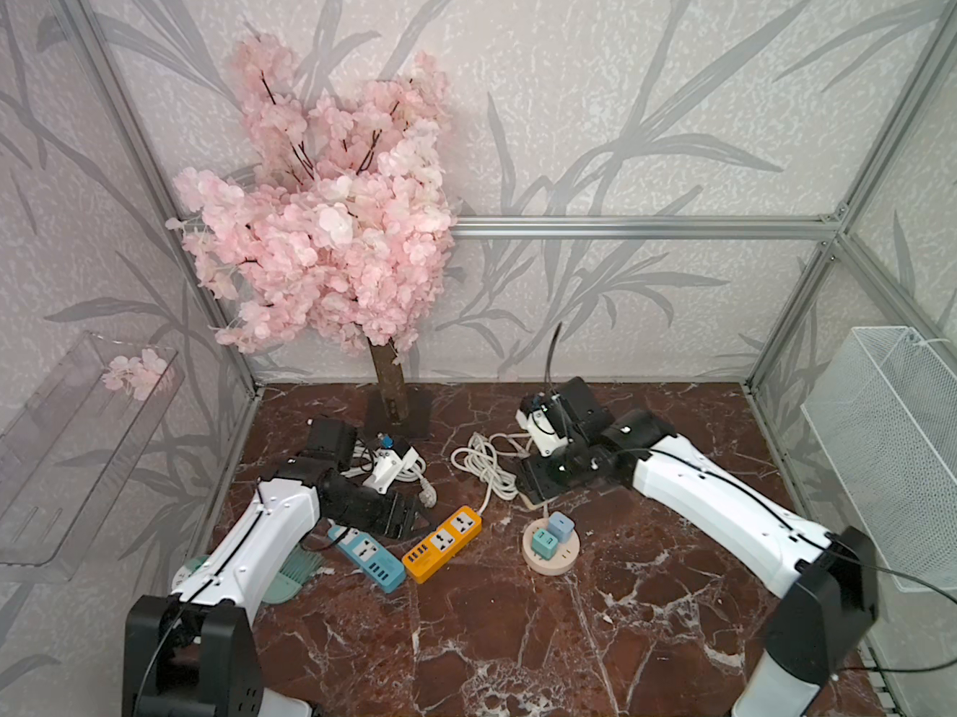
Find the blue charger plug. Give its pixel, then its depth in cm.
(560, 527), 92.2 cm
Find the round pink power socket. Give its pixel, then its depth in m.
(566, 555), 0.928 m
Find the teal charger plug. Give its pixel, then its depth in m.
(542, 544), 0.894 m
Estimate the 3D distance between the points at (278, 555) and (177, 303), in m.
0.690
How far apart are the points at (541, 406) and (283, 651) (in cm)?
58.0
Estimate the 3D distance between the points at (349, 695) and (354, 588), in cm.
17.0
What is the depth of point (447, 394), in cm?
121.4
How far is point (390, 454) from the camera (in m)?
0.775
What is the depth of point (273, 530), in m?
0.530
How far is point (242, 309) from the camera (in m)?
0.735
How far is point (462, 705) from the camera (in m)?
0.802
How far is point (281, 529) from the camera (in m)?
0.539
